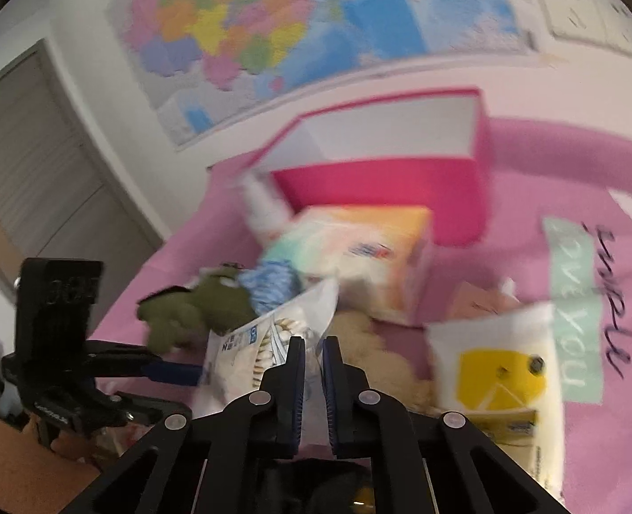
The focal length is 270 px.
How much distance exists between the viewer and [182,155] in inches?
30.41

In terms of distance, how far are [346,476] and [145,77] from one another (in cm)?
94.0

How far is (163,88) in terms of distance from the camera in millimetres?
569

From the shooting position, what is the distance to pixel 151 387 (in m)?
0.24

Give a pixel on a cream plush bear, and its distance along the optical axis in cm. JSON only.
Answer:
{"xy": [383, 356], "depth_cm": 15.4}

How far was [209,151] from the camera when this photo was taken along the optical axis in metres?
0.68

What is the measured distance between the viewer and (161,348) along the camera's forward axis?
0.20 meters

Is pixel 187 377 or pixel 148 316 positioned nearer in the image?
pixel 187 377

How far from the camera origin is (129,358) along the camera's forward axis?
0.18 m

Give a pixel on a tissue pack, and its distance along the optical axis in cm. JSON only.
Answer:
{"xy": [356, 254], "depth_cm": 19.1}

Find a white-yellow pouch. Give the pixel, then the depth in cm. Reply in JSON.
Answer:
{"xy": [499, 370], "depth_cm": 11.3}

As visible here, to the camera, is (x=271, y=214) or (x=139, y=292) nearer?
(x=271, y=214)

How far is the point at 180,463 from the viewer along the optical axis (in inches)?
1.86

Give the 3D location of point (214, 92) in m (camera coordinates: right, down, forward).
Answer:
(-0.227, -0.373, 0.510)

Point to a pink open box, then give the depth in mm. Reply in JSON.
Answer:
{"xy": [383, 178], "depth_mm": 214}

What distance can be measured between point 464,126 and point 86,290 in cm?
43.4

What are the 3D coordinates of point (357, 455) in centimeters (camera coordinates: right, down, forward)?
(1.2, 5.6, 6.2)

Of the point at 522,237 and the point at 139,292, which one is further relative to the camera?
the point at 139,292

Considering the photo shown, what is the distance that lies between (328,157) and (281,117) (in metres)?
0.14

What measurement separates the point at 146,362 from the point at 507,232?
34.0 centimetres

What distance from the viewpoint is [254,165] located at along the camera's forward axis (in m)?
0.35
